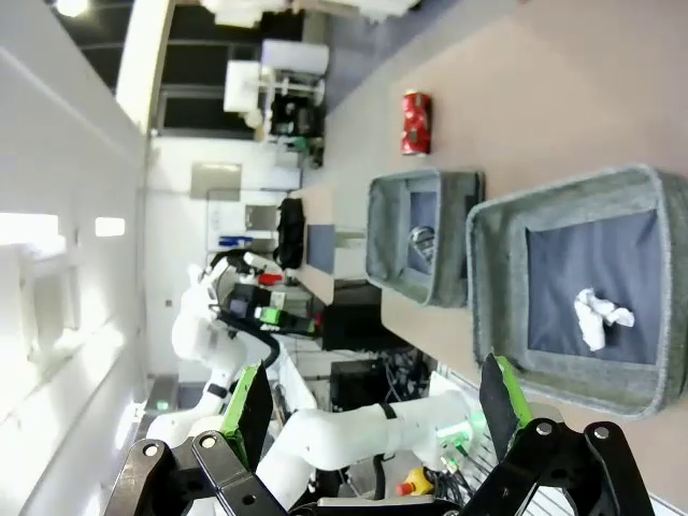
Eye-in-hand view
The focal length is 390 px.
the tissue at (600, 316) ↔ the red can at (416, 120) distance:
528 mm
